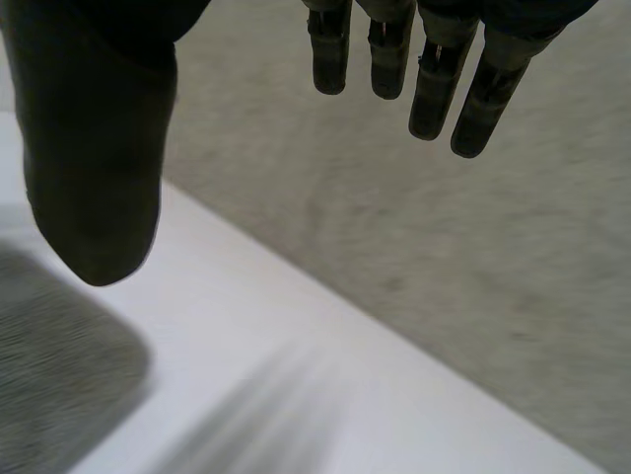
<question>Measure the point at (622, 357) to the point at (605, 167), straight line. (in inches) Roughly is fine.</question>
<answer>approx. 11 inches</answer>
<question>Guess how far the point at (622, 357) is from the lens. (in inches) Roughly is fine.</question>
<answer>approx. 22 inches</answer>
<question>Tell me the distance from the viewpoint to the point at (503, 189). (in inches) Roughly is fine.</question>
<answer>approx. 23 inches</answer>
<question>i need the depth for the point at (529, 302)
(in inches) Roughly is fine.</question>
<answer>approx. 23 inches</answer>
